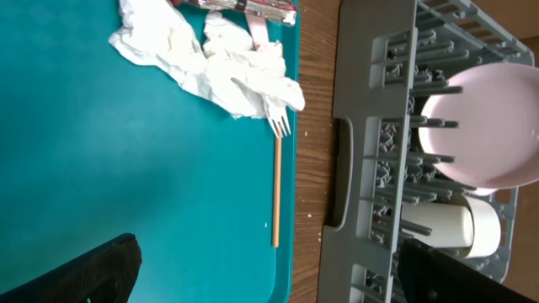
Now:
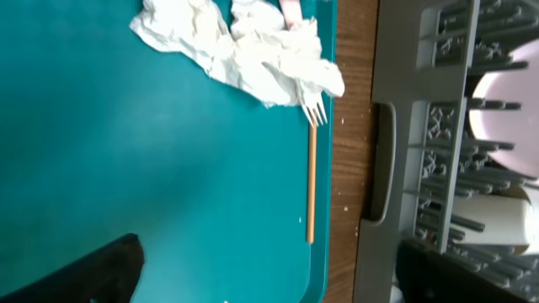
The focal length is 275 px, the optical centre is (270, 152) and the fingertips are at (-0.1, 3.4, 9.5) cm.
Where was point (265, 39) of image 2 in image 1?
[234, 57]
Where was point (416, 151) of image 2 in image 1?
[370, 161]
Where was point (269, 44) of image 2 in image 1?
[238, 62]
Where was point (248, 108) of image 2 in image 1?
[218, 119]
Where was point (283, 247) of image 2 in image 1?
[249, 251]
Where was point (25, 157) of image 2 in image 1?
out of view
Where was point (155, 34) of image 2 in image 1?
[132, 48]
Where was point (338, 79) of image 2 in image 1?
[300, 95]
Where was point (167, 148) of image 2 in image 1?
[140, 154]
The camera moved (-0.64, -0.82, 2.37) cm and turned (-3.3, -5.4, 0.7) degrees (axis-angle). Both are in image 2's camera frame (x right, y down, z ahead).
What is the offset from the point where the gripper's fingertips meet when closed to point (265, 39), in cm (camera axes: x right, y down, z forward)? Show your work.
Match in image 1: (234, 57)
Lens distortion: small
Without the rotation = (234, 57) rotated by (3.3, 5.4, -0.7) degrees = (258, 40)
Shift in x = 258 − 265 = -7 px, too small to triangulate
Estimated depth ≈ 23.4 cm
Right of the camera = (x − centre x) × depth ÷ focal length = (265 − 270) × 23.4 ÷ 275 = -0.4 cm
Down from the camera = (y − centre y) × depth ÷ focal length = (39 − 152) × 23.4 ÷ 275 = -9.6 cm
Offset = (right, down, depth) − fingertips = (-0.4, -9.6, 23.4) − (-0.1, 3.4, 9.5) = (-0.3, -13.0, 13.9) cm
Is that point where the fingertips would close? no
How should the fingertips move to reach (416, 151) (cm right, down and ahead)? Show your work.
Match in image 1: (370, 161)
Lens distortion: small
Without the rotation = (370, 161) rotated by (3.3, 5.4, -0.7) degrees = (400, 144)
Shift in x = 400 − 416 = -16 px
Pixels from centre = 400 − 270 = 130 px
Depth = (focal length × move right − pixels from centre × move ahead) ÷ shift = (275 × (-0.64) − 130 × 2.37) ÷ (-16) = (-176 − 308.1) ÷ (-16) = -484.1 ÷ (-16) = 30.3 cm
Right of the camera ≈ 16.3 cm
Down from the camera ≈ -0.1 cm
Offset = (right, down, depth) − fingertips = (16.3, -0.1, 30.3) − (-0.1, 3.4, 9.5) = (16.4, -3.5, 20.8) cm
Is that point where the fingertips would close? no
